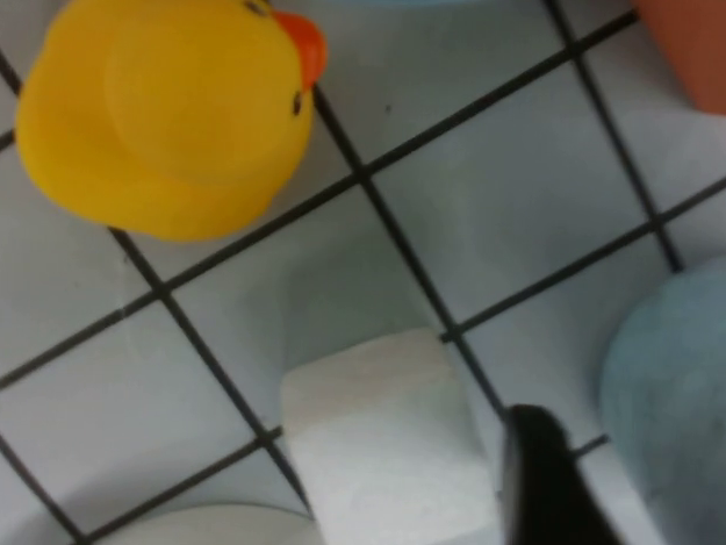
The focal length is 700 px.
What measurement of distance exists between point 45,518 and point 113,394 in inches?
1.36

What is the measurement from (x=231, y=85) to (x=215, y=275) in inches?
2.28

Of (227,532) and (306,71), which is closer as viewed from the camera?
(306,71)

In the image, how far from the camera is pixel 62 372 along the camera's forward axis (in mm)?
160

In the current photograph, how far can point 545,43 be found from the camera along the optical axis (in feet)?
0.506

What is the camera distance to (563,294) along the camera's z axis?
0.542ft

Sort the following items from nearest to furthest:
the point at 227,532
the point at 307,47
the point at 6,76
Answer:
the point at 307,47 → the point at 6,76 → the point at 227,532

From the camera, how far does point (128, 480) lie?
0.166 meters

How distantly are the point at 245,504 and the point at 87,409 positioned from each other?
43 mm

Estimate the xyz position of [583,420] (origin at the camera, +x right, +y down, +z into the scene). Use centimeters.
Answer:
(5.3, 3.6, 17.1)

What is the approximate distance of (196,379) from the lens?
16.3cm

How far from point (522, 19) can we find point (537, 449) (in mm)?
97

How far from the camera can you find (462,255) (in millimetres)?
162

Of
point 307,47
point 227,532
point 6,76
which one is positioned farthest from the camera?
point 227,532

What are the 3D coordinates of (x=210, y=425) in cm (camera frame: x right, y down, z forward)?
(-3.5, 3.6, 16.5)

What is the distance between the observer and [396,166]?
15.7cm

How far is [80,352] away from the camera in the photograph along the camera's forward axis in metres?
0.159

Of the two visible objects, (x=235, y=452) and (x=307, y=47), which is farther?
(x=235, y=452)

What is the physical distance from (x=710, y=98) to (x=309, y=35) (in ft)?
0.285

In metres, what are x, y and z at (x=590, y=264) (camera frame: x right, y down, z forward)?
(0.053, -0.002, 0.164)

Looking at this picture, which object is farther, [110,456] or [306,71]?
[110,456]

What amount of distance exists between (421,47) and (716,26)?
5.7 centimetres

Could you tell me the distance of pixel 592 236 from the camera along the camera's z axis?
16.3 centimetres
